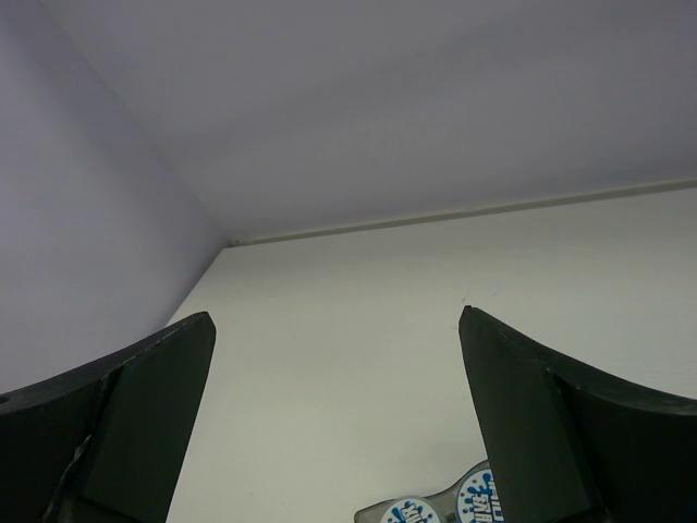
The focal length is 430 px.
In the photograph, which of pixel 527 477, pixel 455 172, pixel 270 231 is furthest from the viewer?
pixel 270 231

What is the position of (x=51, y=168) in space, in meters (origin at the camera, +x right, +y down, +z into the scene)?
(-0.523, -0.169, 0.744)

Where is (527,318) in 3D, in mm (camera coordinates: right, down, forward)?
(225, 68, 544)

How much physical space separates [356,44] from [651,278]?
1.662ft

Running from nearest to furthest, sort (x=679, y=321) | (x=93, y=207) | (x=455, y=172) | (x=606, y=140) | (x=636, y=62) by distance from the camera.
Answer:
(x=679, y=321), (x=636, y=62), (x=606, y=140), (x=455, y=172), (x=93, y=207)

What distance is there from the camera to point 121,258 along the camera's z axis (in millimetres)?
840

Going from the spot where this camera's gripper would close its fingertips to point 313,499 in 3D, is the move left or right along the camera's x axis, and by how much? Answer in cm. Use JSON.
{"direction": "left", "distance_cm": 3.8}

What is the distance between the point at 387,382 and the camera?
57.0 cm

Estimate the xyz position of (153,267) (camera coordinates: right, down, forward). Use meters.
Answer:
(-0.412, 0.005, 0.895)

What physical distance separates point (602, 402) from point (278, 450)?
563 millimetres

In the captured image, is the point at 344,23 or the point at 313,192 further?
the point at 313,192

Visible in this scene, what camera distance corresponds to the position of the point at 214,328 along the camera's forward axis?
14.8 centimetres

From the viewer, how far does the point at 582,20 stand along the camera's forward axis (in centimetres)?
51.7

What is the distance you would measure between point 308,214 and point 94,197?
413 mm

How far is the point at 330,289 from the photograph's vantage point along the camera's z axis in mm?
769

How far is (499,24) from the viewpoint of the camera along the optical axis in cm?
55.3

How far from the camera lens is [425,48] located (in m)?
0.606

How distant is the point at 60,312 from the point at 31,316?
0.044 m

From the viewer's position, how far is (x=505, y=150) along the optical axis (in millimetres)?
678

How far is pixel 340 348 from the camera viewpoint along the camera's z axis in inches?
25.78

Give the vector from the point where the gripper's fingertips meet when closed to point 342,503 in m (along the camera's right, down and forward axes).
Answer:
(-0.004, 0.248, 0.329)

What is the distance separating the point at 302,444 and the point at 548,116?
571 millimetres

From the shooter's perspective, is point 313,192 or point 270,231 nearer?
point 313,192

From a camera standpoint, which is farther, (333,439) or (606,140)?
(606,140)

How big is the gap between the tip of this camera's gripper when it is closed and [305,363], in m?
0.535

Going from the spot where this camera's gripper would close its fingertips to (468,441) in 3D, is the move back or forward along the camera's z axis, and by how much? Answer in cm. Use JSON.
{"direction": "forward", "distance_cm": 31.7}

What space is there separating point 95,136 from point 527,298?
0.807 meters
